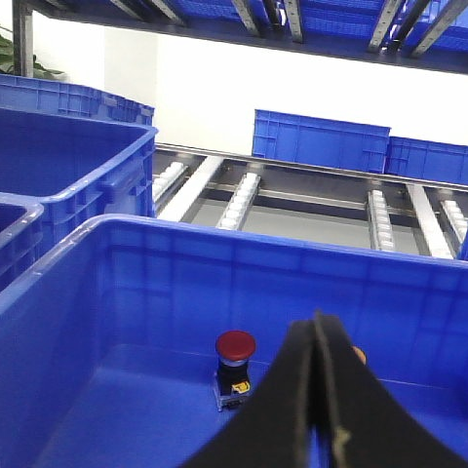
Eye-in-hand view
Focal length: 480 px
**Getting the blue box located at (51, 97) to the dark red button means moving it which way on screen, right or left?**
right

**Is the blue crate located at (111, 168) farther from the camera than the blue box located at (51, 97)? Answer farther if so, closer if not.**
closer

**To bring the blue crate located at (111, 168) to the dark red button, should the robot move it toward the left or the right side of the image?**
right

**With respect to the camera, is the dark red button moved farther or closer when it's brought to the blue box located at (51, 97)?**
farther

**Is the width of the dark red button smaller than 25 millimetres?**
nope

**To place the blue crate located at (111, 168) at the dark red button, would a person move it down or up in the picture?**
down

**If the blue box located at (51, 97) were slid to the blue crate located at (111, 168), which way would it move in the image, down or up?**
down

